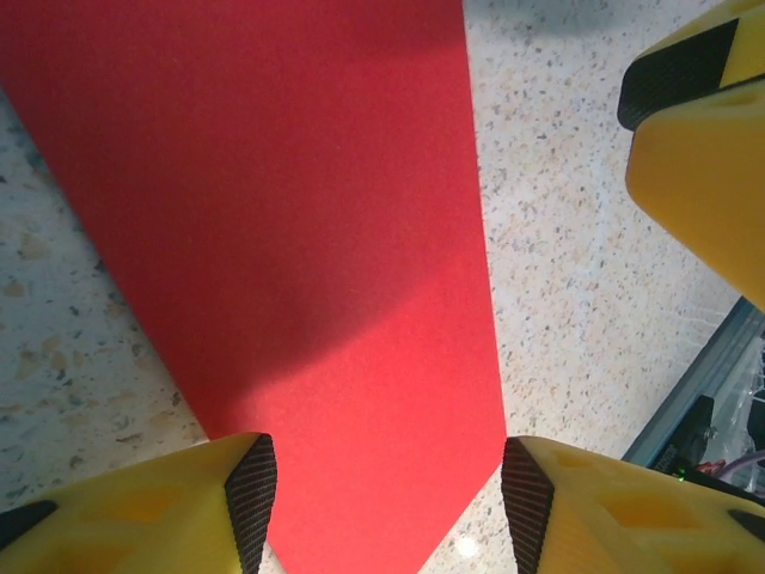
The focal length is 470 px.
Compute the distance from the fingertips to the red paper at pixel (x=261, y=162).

The distance separating the red paper from the fingertips is 0.065 m.

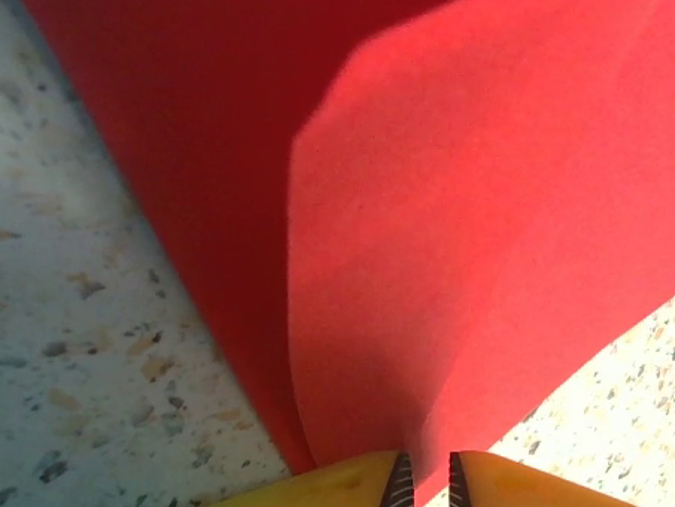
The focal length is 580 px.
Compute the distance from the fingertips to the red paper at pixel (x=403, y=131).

The distance separating the red paper from the fingertips is 0.055 m.

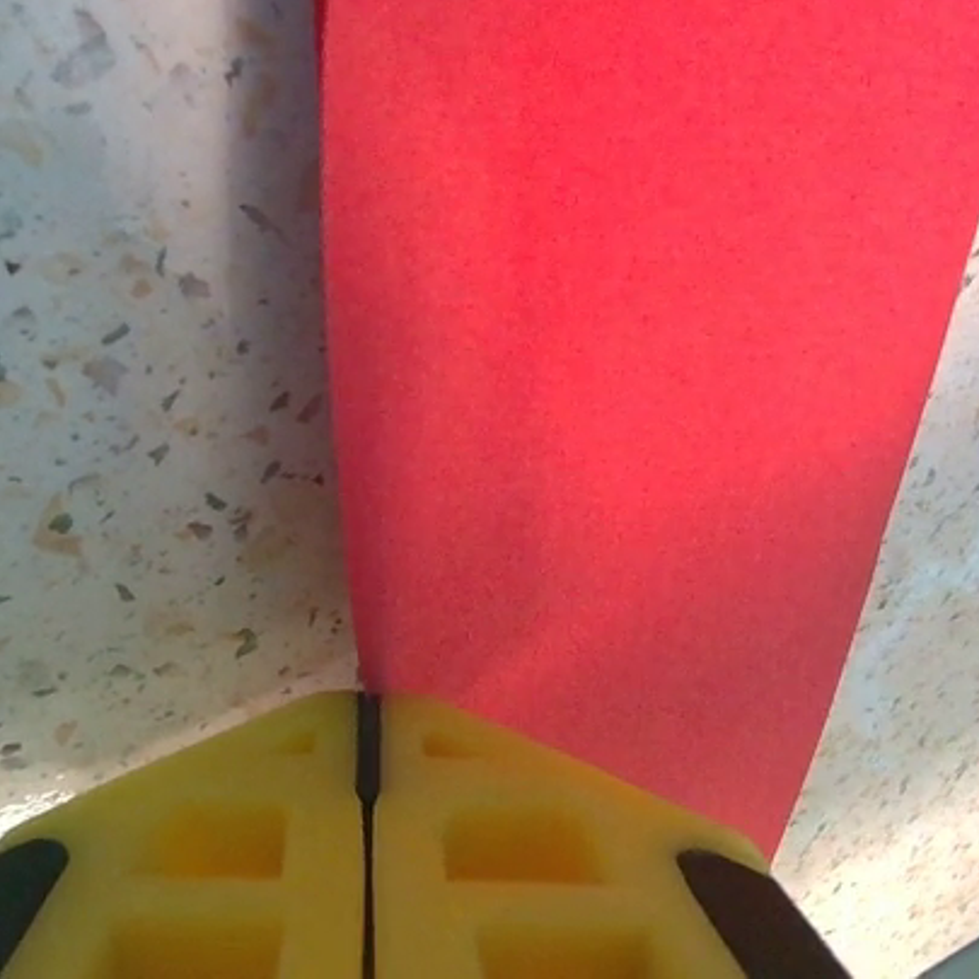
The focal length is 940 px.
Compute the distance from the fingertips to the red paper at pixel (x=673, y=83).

The distance separating the red paper from the fingertips is 0.070 m.

